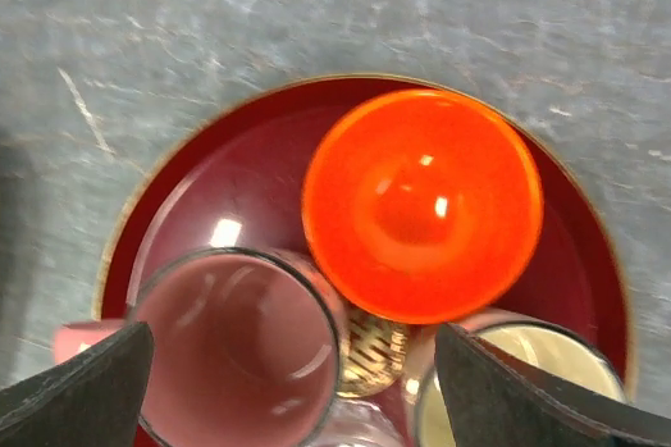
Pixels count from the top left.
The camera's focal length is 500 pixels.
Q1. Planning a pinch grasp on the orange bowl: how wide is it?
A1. 112 millimeters

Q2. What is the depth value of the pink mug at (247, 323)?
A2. 299 millimeters

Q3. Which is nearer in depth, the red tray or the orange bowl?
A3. the orange bowl

